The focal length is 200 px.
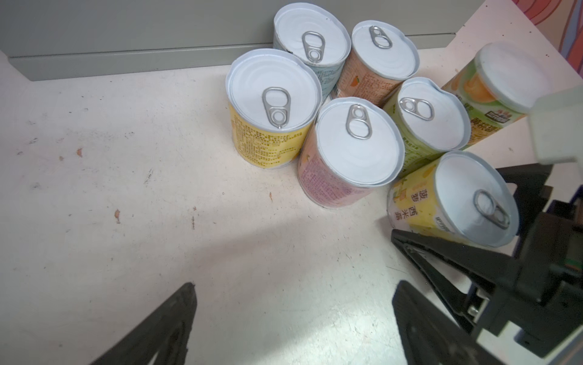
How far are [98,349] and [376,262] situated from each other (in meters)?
0.22

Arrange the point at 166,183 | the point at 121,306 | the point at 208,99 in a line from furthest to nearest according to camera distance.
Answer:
1. the point at 208,99
2. the point at 166,183
3. the point at 121,306

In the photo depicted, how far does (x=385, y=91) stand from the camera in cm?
20.4

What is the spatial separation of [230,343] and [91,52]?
0.26 m

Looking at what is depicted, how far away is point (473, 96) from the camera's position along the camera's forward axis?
7.86 inches

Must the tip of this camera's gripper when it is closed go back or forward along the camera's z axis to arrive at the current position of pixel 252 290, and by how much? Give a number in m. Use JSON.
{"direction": "forward", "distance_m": 0.069}

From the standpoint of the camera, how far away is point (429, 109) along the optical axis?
0.617 ft

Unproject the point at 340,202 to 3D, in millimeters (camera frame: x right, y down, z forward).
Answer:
(41, 19, 178)

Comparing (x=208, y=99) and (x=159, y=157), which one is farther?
(x=208, y=99)

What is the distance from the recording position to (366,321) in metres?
0.17

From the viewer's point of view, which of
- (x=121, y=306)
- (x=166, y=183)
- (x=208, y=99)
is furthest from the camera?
(x=208, y=99)

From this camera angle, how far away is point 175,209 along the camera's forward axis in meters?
0.17

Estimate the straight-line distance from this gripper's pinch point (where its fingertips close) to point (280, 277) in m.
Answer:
0.08

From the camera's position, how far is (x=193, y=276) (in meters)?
0.16

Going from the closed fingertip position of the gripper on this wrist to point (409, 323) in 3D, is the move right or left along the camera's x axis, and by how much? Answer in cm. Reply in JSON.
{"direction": "right", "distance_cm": 4.8}

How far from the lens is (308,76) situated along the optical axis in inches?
6.77

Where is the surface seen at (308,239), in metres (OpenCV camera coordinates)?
(0.014, 0.051, 0.186)

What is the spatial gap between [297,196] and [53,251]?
18.6cm

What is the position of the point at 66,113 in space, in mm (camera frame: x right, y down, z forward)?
(-201, -54, 180)

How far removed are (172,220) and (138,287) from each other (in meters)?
0.05

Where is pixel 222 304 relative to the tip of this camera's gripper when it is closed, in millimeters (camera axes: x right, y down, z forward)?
(-54, 38, 62)

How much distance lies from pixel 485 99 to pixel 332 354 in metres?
0.25

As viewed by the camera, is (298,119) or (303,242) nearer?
(298,119)

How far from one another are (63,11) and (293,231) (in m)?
0.24

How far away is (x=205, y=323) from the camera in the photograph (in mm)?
150

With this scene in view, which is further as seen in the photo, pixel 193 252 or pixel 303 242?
pixel 303 242

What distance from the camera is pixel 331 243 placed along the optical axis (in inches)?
7.43
